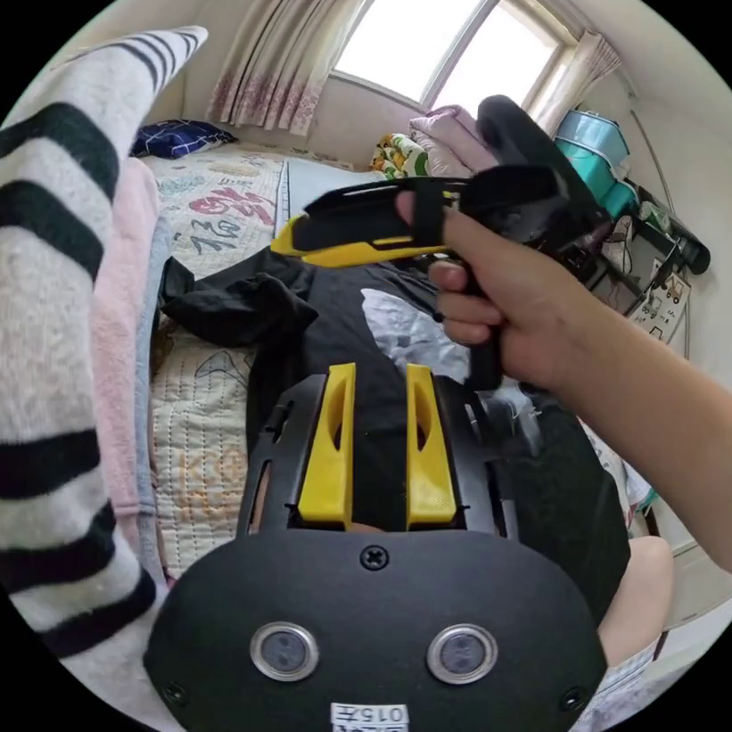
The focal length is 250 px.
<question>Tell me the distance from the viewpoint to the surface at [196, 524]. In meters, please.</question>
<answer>0.153 meters</answer>
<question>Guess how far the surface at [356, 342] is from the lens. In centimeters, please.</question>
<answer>30.1 centimeters</answer>
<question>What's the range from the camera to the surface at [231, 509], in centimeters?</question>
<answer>17.0 centimeters</answer>
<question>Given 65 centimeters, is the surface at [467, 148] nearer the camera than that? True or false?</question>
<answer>False</answer>
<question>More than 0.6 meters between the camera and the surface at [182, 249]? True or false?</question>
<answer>False</answer>
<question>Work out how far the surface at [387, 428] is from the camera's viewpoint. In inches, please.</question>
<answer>9.6 inches</answer>
